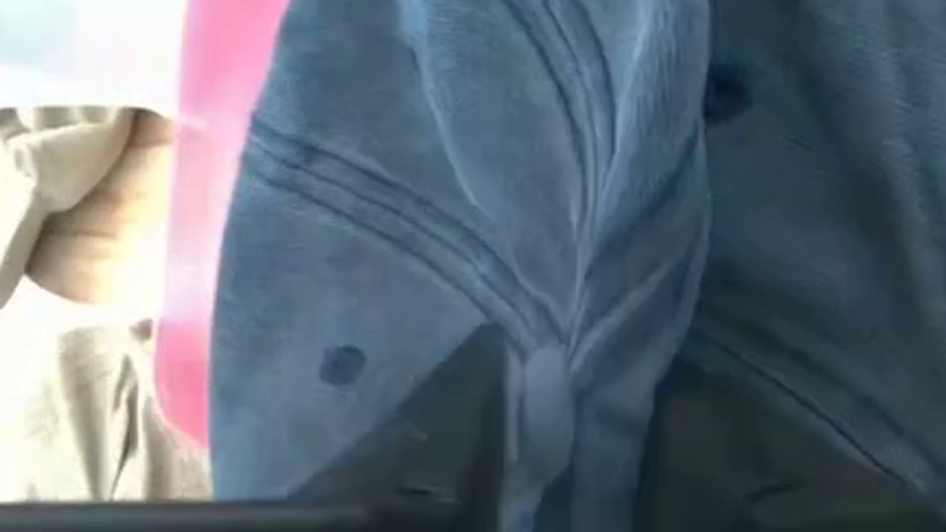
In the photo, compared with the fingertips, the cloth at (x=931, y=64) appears higher.
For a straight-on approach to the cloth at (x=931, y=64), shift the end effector 1.7 inches right and 1.8 inches up.
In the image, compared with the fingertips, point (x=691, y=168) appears higher.
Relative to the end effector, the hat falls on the left.
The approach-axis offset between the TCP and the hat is 9.7 inches.
